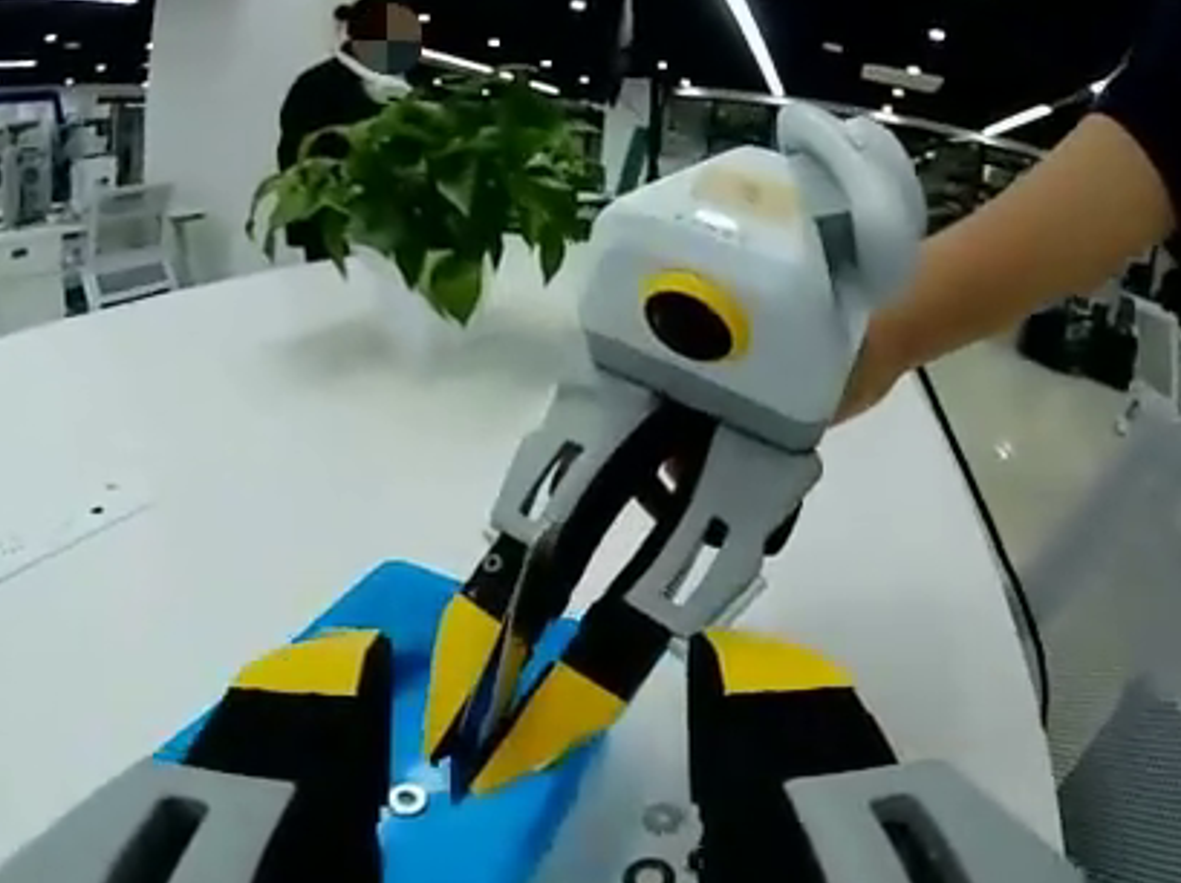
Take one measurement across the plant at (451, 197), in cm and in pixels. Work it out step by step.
True size ≈ 31.2 cm
Edge pixels: (329, 259), (575, 136)
Size in pixels = sqrt((575 - 329)^2 + (259 - 136)^2) = 275 px
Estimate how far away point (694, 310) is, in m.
0.133
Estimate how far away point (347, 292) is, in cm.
101.0
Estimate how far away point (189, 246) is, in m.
2.580
